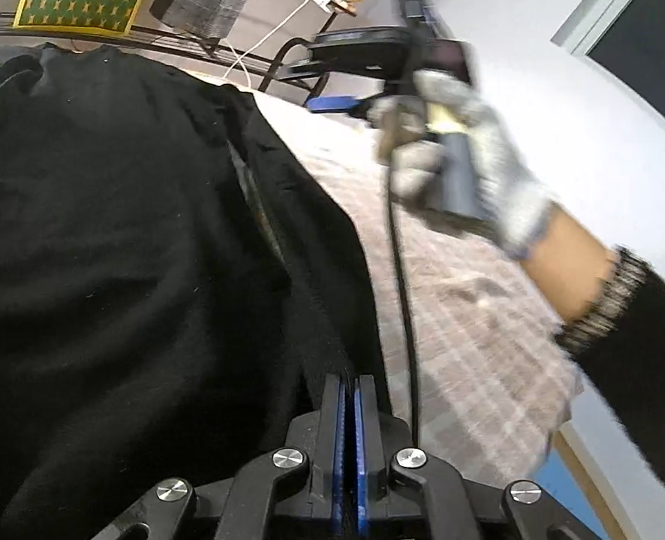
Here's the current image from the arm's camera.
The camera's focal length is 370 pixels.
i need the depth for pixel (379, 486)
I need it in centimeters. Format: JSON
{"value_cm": 7.1}

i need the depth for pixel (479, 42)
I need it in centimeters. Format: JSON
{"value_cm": 108.8}

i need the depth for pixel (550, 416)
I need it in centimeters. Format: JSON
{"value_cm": 33.6}

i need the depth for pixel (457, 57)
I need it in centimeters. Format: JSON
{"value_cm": 22.4}

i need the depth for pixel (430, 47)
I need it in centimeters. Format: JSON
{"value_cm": 21.8}

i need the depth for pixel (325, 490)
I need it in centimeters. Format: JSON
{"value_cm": 7.2}

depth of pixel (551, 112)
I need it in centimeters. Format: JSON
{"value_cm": 93.7}

